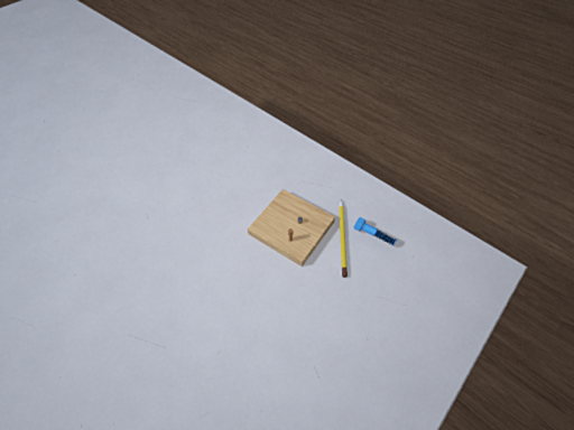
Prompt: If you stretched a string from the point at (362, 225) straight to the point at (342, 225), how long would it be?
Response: 28 millimetres

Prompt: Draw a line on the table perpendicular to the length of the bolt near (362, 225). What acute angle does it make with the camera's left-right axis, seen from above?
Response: 55°

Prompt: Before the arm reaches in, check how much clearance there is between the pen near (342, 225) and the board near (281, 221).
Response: 7 millimetres

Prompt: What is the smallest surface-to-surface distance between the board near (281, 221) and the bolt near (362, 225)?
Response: 29 millimetres

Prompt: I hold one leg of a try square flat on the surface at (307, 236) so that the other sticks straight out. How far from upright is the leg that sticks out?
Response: 0°

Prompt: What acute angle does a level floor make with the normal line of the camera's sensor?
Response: 55°

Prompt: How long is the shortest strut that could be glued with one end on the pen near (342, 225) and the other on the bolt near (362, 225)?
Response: 13 millimetres

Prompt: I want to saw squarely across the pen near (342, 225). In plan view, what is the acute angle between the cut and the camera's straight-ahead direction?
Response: 87°

